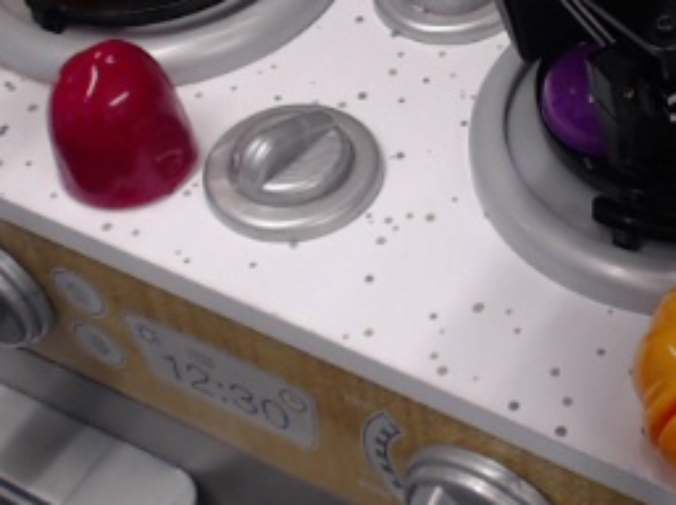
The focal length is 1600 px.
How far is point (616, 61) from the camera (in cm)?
41.2
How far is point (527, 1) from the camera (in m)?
0.47
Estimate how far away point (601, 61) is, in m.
0.41
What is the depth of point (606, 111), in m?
0.43
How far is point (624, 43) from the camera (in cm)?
41.5
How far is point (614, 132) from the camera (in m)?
0.43
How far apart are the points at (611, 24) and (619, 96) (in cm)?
2.1
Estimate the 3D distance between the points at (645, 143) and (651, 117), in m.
0.01
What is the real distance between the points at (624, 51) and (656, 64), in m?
0.009
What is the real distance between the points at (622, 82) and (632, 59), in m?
0.007
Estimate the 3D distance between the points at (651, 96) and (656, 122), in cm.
2.7
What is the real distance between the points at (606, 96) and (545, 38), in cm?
7.0
